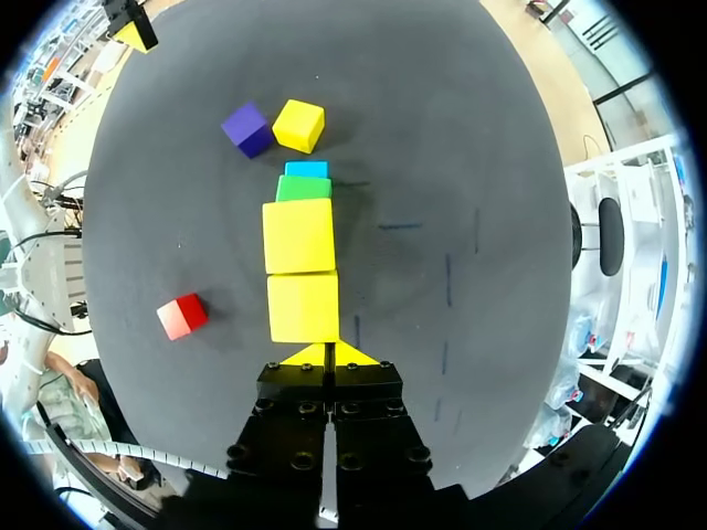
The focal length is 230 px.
Judging by the image, how wide do you think the yellow cube @ (303, 300) is, in centimeters?

Around 2.9 centimetres

What depth does the camera see the green cube @ (293, 188) at, in centimeters?

Around 12.3 centimetres

